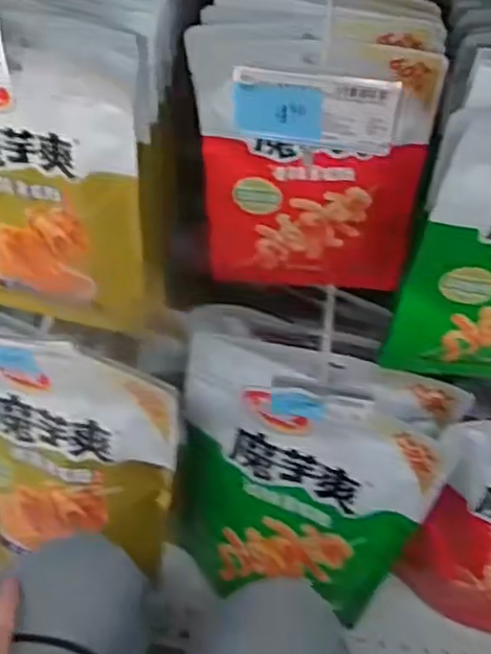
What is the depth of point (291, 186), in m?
0.570
